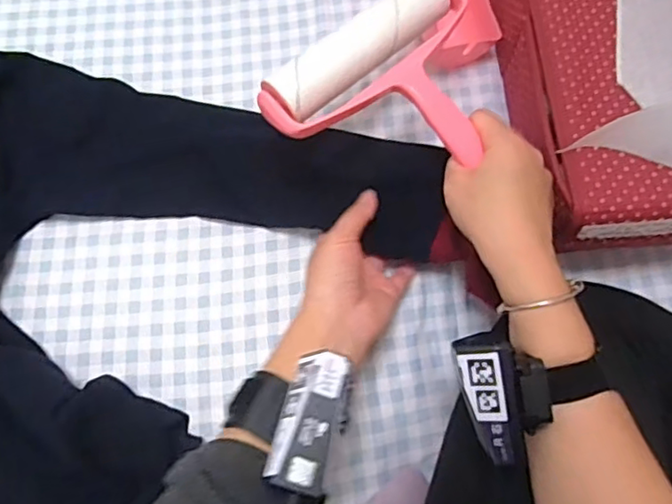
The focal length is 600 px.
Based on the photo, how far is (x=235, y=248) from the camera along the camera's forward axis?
51.5 cm

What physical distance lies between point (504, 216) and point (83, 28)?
0.440 m

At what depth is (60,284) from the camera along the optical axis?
1.671 feet

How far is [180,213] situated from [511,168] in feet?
0.929

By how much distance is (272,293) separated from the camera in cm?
50.5

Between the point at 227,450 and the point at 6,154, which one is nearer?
the point at 227,450

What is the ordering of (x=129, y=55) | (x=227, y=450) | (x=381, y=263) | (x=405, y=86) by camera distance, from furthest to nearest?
(x=129, y=55), (x=381, y=263), (x=405, y=86), (x=227, y=450)

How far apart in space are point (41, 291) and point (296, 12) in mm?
336

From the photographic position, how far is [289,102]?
411mm

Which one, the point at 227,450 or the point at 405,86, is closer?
the point at 227,450

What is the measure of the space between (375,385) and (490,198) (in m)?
0.186

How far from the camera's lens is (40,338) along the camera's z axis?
0.500 m

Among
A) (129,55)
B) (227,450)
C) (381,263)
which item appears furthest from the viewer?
(129,55)

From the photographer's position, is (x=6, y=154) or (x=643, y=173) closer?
(x=643, y=173)

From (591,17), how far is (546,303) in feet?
0.766

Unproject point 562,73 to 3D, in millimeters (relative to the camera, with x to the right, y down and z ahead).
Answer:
(169, -134, 428)

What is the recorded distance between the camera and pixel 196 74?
54.9cm

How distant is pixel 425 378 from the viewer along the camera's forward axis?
0.495 m

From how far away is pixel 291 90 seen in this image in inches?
16.19

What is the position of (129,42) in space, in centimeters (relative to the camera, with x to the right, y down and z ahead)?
(-19.8, -20.3, 55.4)

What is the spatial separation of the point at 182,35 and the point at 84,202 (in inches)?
7.16

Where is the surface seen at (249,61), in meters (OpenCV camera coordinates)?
(-0.083, -0.182, 0.550)

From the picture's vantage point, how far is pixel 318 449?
0.323m
